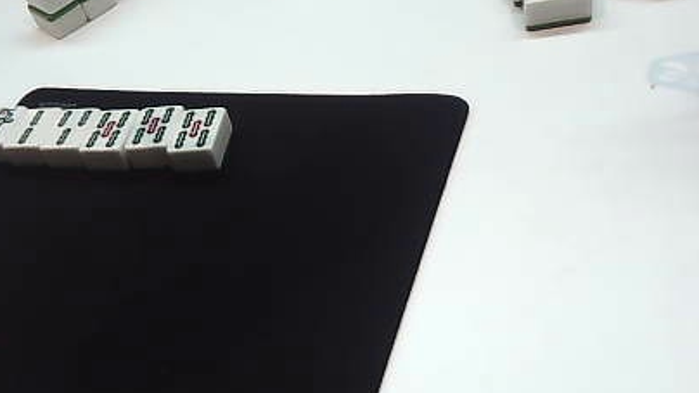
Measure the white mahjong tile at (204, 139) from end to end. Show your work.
Physical size ≈ 3.7 cm
Endpoints: (173, 139), (229, 139)
Size in pixels = 229 - 173 = 56 px
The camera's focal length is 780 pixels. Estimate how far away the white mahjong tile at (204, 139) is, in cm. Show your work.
Distance = focal length * physical size / size in pixels = 780 * 3.7 / 56 = 51.5 cm
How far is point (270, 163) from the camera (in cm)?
52.2
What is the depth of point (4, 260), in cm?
52.1
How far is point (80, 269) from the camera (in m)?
0.50
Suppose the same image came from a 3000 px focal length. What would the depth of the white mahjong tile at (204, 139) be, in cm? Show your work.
Distance = focal length * physical size / size in pixels = 3000 * 3.7 / 56 = 198.2 cm
